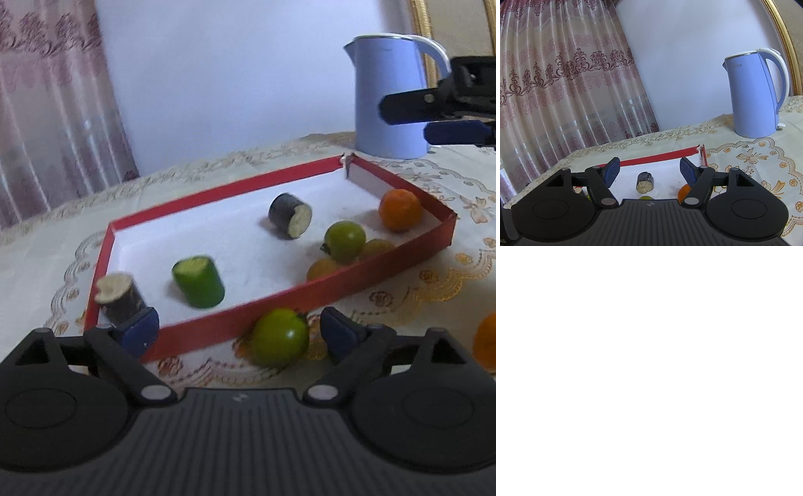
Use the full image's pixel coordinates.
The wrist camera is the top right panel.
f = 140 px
**How far is the blue kettle seen at <753, 94> located from the curtain seen at <556, 85>, in inches?**
44.1

**Please tell me the depth of the curtain seen at <556, 85> as seen from the camera. Measure in inches.**
33.3

**Tell me how far into the scene the spot at <704, 173> sits, measured from the camera. Measure in inches.**
3.2

**Depth reading at the tray seen at <656, 156>, in inches?**
14.0

**What is the direct line distance between the tray seen at <656, 156> and the spot at <645, 137>, in inches?**
11.3

